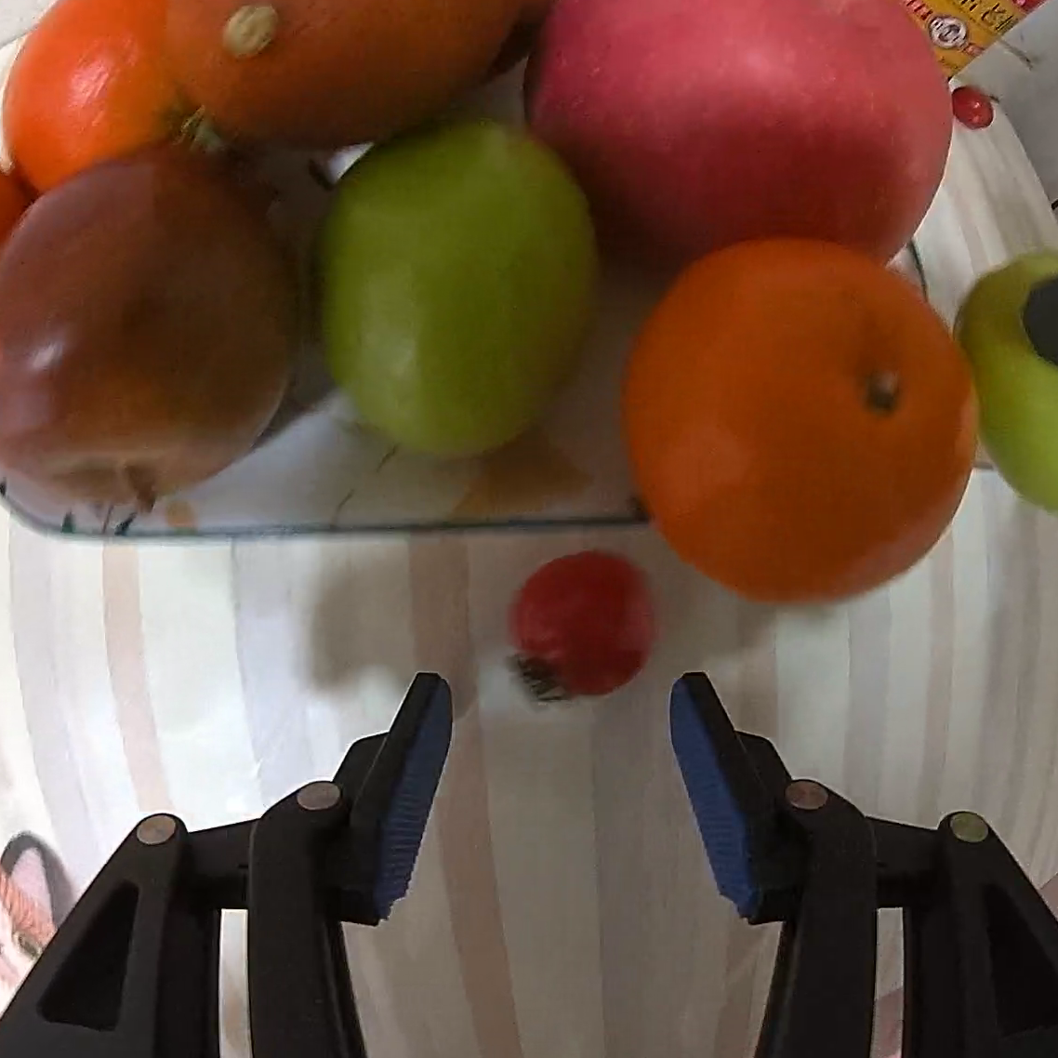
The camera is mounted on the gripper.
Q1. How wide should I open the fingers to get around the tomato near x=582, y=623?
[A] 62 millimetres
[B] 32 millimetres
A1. B

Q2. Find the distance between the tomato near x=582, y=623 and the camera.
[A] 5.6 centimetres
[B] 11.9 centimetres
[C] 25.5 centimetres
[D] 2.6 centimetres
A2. B

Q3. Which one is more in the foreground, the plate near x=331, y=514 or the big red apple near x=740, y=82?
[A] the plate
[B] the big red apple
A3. B

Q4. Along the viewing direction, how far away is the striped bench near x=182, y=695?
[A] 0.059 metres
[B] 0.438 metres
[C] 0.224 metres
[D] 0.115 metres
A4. D

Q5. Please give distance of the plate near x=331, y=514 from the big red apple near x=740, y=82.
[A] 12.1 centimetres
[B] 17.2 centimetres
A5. A

